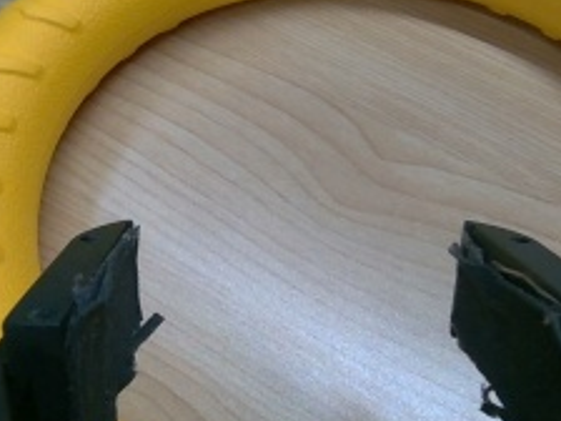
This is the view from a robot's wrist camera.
Compute the norm of the vector from the surface at (21, 159) to the surface at (494, 286). I need it in cm. No need to be exact. Just the number. 14
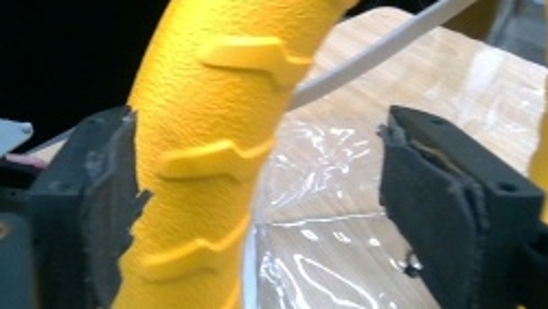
Compute the norm of the vector from the surface at (198, 86) to the surface at (64, 296). I need it in cm. No need to be exact. Just the number. 6
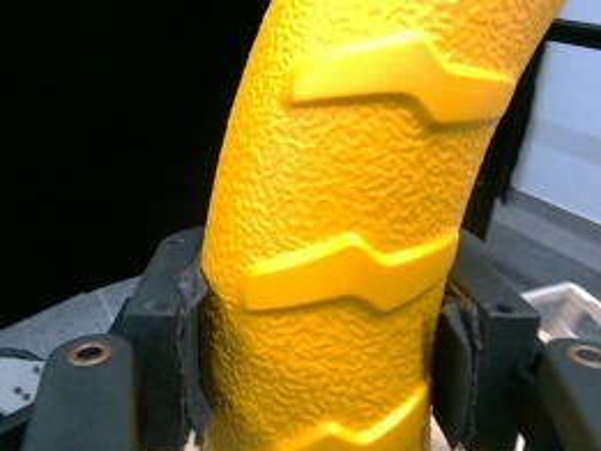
Compute the norm of the vector from the surface at (284, 447) to the surface at (341, 95). I need it in cm. No need to be exact. Just the number. 5
